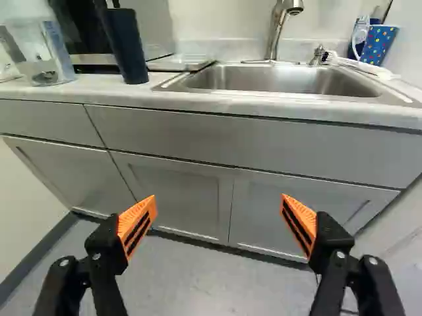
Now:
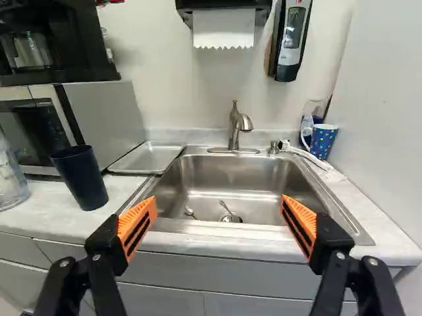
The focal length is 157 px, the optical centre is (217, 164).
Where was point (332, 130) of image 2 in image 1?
[392, 28]
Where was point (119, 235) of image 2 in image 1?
on the gripper
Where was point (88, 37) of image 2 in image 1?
out of view
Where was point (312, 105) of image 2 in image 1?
[370, 5]
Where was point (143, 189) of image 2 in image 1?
[180, 77]
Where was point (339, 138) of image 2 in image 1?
[398, 39]
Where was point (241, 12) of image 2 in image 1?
out of view
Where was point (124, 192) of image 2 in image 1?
[162, 78]
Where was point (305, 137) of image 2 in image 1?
[357, 44]
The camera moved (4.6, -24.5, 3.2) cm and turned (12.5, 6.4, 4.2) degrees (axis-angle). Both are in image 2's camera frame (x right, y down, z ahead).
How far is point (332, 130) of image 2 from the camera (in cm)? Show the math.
Match in image 1: (392, 28)
Lens distortion: too large to triangulate
Estimated depth ≈ 61.5 cm
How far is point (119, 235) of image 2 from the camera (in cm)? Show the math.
Match in image 1: it moves with the camera, so can't triangulate
Estimated depth ≈ 11.8 cm
